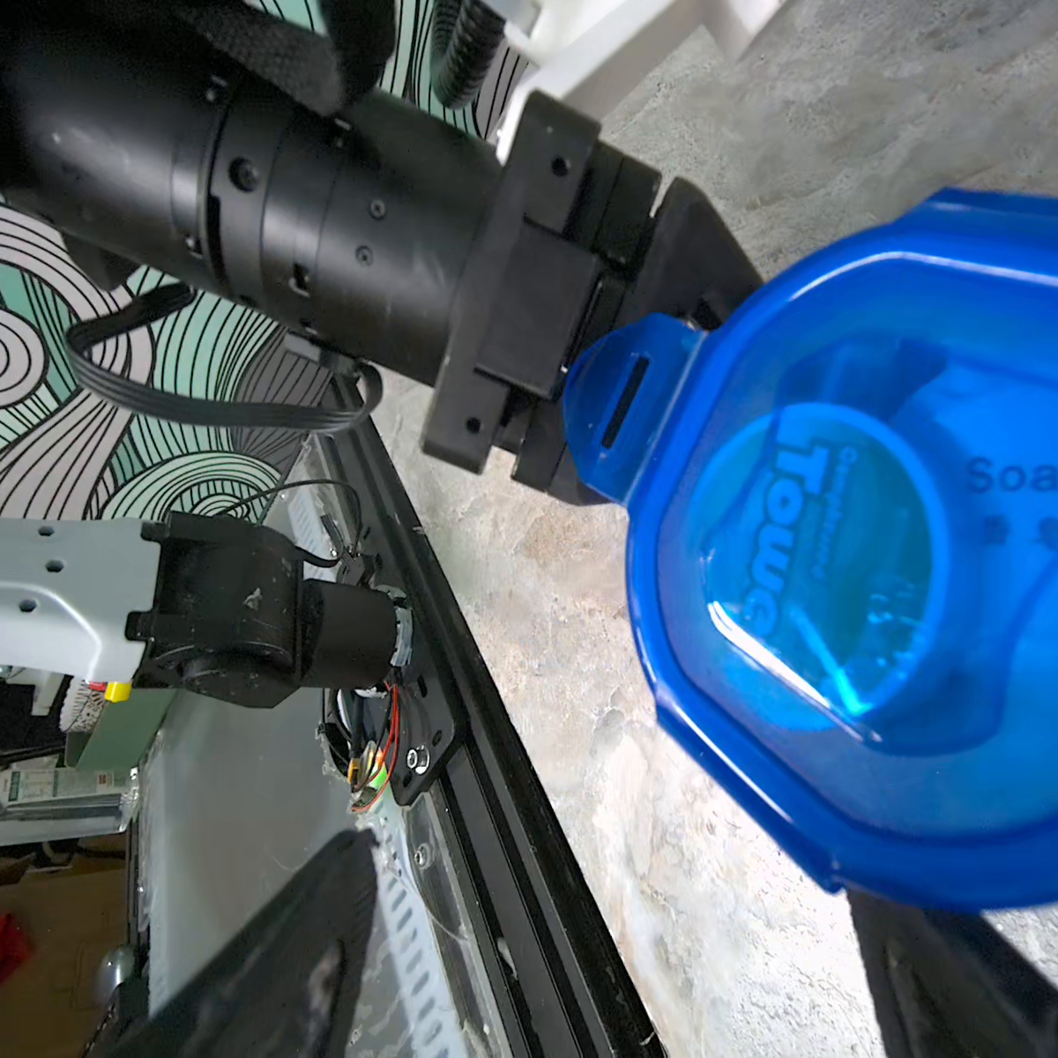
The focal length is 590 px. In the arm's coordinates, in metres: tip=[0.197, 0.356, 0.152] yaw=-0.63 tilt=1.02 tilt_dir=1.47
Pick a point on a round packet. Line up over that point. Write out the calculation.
Round packet: at (819, 566)
Where the gripper would land: (883, 812)
Offset right in the picture ~ 0.039 m (as if seen from straight overhead; perspective puts the point's pixel left of the landing spot)
Offset up in the picture ~ 0.040 m
Picture right, in the arm's axes = (cos(yaw), sin(yaw)) = (cos(-0.63), sin(-0.63)) = (0.808, -0.589)
Picture up, in the arm's axes = (-sin(yaw), cos(yaw)) = (0.589, 0.808)
Move = offset right * picture right + offset up * picture up = 0.039 * (0.808, -0.589) + 0.040 * (0.589, 0.808) = (0.055, 0.009) m
Goal = tip + move = (0.197, 0.356) + (0.055, 0.009) = (0.252, 0.365) m
Length of the move = sqrt(0.055**2 + 0.009**2) = 0.056 m
Lined up before the move (within 0.02 m)? 0.056 >= 0.02, so no
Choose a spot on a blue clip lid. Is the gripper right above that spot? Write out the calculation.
Blue clip lid: at (1022, 548)
Where the gripper would land: (883, 812)
Offset right in the picture ~ 0.063 m
Offset up in the picture ~ 0.037 m
Picture right, in the arm's axes = (cos(yaw), sin(yaw)) = (cos(-0.63), sin(-0.63)) = (0.808, -0.589)
Picture up, in the arm's axes = (-sin(yaw), cos(yaw)) = (0.589, 0.808)
Move = offset right * picture right + offset up * picture up = 0.063 * (0.808, -0.589) + 0.037 * (0.589, 0.808) = (0.073, -0.007) m
Goal = tip + move = (0.197, 0.356) + (0.073, -0.007) = (0.270, 0.349) m
Length of the move = sqrt(0.073**2 + (-0.007)**2) = 0.073 m
Lined up (within 0.02 m)? 0.073 >= 0.02, so no
